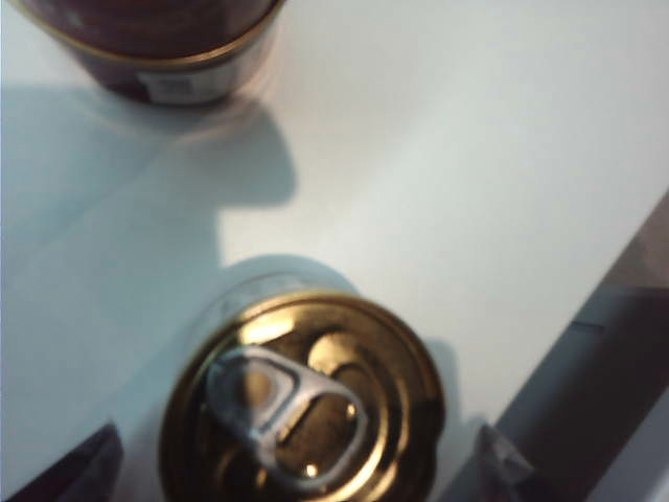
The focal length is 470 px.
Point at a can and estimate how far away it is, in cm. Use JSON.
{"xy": [307, 397], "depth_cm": 8.5}
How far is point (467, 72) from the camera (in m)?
0.129
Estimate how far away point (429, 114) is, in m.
0.127
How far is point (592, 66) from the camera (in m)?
0.139
